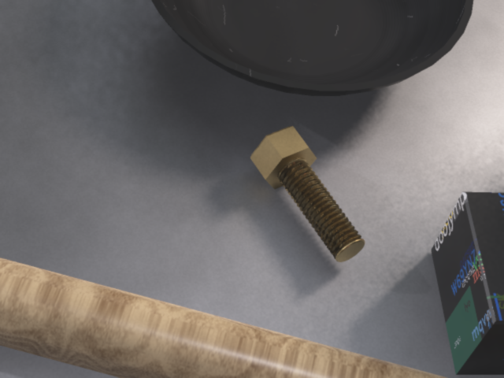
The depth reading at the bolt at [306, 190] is 31.9 centimetres.
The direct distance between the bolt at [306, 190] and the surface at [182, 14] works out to 9.1 centimetres.
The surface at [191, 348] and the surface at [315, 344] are 3.7 centimetres apart.
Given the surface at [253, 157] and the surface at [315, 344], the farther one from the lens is the surface at [253, 157].
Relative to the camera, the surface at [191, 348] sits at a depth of 26.8 centimetres.
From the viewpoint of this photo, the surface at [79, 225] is 31.6 centimetres away.
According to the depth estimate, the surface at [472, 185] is 34.7 centimetres from the camera.
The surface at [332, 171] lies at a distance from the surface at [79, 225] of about 9.4 centimetres.
